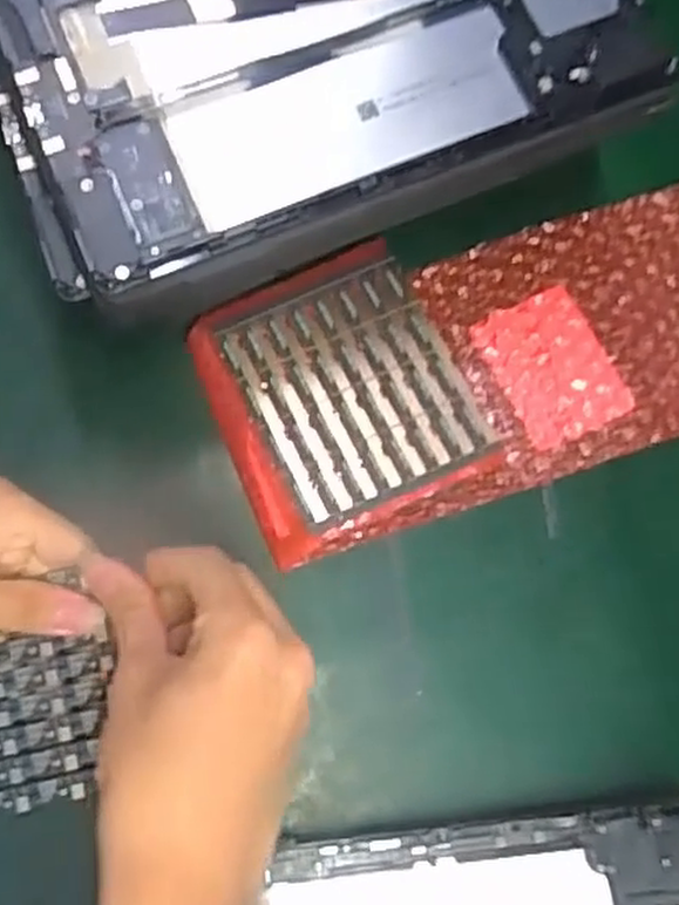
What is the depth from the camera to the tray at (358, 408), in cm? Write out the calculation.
Opposite edges: (308, 291), (409, 489)
Actual size across the line of sight ~ 10.2 cm
Apparent size = sqrt((409 - 308)**2 + (489 - 291)**2) = 222 px
Focal length ~ 870 px
Distance from the camera = focal length * actual size / apparent size = 870 * 10.2 / 222 = 40.0 cm
